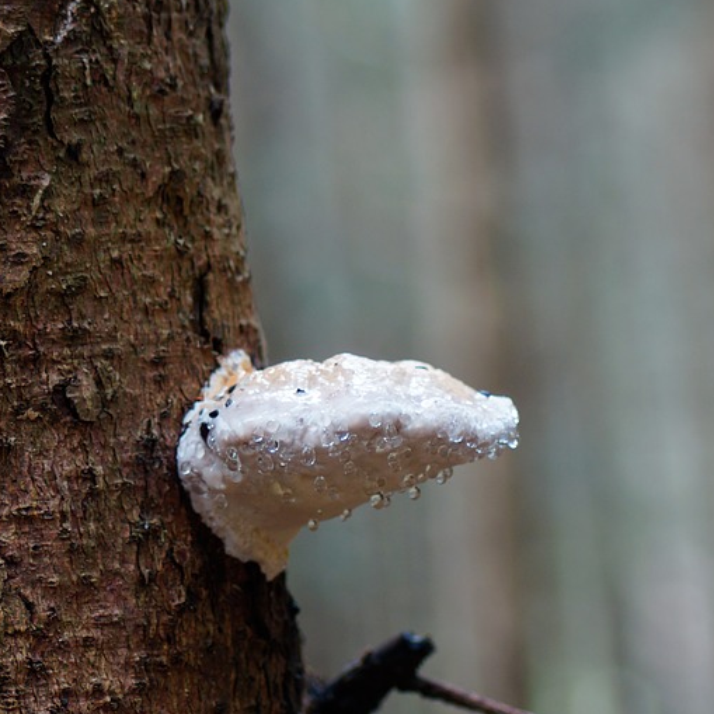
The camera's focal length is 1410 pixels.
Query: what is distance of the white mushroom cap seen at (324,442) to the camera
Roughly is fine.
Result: 32 cm
